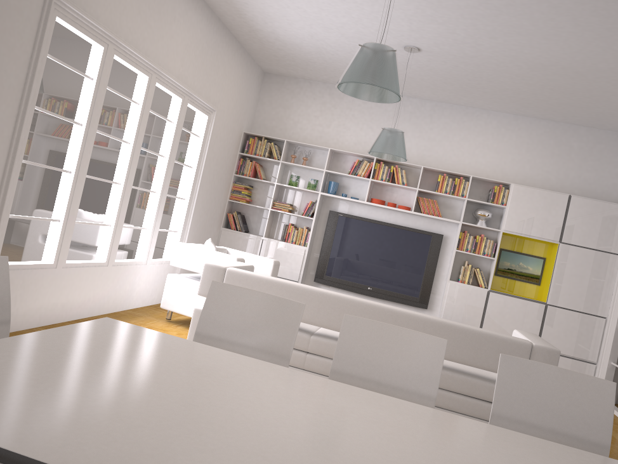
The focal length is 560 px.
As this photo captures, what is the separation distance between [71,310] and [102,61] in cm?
220

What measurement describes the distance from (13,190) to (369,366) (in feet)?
9.62

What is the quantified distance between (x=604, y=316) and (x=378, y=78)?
543 cm

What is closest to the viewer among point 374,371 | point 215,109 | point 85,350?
point 85,350

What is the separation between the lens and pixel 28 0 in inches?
146

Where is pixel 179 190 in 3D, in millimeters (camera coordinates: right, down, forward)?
(-1565, -498, 6760)

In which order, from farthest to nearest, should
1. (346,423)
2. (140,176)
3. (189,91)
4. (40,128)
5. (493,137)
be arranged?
(493,137) → (189,91) → (140,176) → (40,128) → (346,423)

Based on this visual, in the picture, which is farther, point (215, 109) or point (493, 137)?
point (493, 137)

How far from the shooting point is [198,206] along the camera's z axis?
7330 mm

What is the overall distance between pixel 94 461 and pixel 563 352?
7.35m

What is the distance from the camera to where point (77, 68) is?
4.44 metres

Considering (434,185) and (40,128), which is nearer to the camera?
(40,128)

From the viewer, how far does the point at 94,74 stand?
4638 mm

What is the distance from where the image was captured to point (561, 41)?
5.23 meters

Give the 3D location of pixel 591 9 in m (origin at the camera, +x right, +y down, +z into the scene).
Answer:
(2.28, -1.79, 4.51)

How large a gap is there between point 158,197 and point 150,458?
17.2 ft

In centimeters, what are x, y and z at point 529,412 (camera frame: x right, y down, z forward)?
(93, 76, 240)

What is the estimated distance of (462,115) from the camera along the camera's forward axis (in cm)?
810

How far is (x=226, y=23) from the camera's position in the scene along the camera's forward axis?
6.79 meters

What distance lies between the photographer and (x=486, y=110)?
26.4 ft

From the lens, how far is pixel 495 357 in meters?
3.90

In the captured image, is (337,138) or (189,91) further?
(337,138)

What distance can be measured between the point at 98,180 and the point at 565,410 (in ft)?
13.7
